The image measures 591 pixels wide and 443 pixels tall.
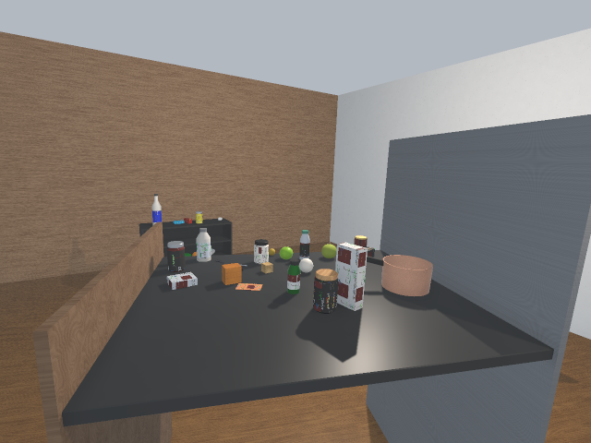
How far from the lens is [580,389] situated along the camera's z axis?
195.3 cm

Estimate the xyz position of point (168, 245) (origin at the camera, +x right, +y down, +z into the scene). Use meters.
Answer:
(-0.482, 0.089, 1.153)

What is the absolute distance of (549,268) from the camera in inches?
29.84

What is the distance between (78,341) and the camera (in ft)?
1.875

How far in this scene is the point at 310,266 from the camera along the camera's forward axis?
46.97 inches

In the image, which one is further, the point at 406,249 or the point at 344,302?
the point at 406,249

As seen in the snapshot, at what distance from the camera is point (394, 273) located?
40.88 inches

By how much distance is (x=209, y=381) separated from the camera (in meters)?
0.597

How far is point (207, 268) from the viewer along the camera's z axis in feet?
4.029

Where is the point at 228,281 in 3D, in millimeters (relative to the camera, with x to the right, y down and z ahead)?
(-236, 213, 1068)

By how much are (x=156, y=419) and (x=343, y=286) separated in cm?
94.6

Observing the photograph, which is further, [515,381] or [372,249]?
[372,249]

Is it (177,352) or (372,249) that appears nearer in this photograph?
(177,352)

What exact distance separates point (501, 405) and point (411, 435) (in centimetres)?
60.2

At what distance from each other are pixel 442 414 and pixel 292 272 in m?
0.805

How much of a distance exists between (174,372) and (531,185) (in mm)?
975

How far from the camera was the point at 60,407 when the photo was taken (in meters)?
0.510
